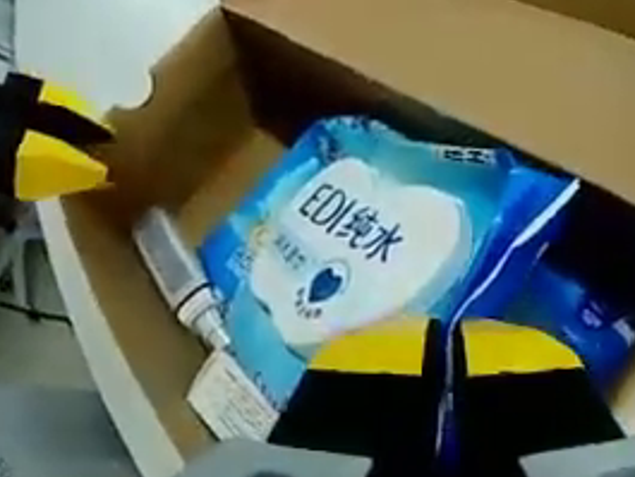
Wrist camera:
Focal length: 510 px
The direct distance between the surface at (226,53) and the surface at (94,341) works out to 22.1 centimetres.
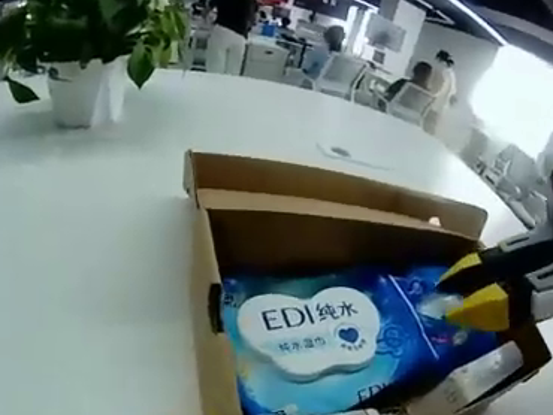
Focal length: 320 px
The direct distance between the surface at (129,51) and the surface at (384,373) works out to 54.0 centimetres.
